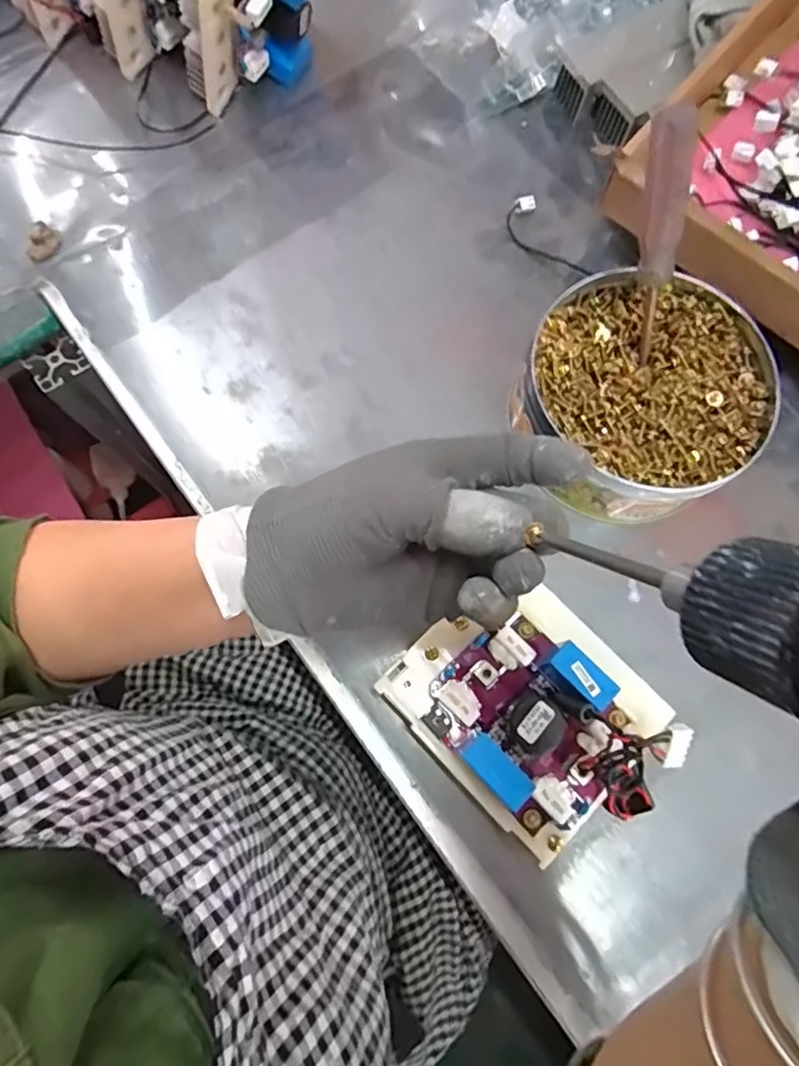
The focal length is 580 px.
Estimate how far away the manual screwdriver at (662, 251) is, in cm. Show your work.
Edge pixels: (674, 104), (645, 365)
Physical span across the line of sight ≈ 14.3 cm
Apparent span = √((674 - 645)² + (365 - 104)²) = 263 px
Distance from the camera = focal length · physical span / apparent span = 580 · 14.3 / 263 = 31.5 cm
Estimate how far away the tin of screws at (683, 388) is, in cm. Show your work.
Edge pixels: (509, 406), (780, 405)
Physical span across the line of sight ≈ 17.4 cm
Apparent span = √((780 - 509)² + (406 - 405)²) = 271 px
Distance from the camera = focal length · physical span / apparent span = 580 · 17.4 / 271 = 37.2 cm
